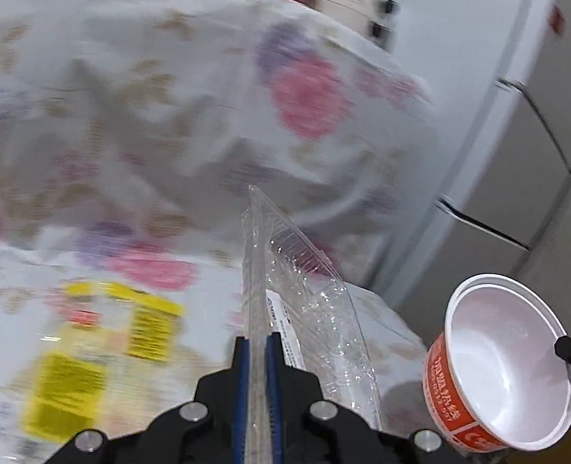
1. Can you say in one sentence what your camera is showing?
My gripper is holding a clear plastic item above a flower-patterned cloth, with a yellow and clear packet on the left and a red and white tub on the right.
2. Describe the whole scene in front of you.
A pale cloth with pink and purple flowers covers most of the view, and a clear plastic item stands upright at my dark gripper. A yellow and clear packet lies on the cloth to the left. On the right is a tipped round tub with a white inside and a red printed outside, with grey panels behind it.
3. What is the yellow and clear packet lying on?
It is lying on the flower-patterned cloth.
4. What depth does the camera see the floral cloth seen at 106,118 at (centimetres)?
29.0
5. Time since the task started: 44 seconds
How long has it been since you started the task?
44 seconds
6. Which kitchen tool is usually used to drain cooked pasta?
A colander
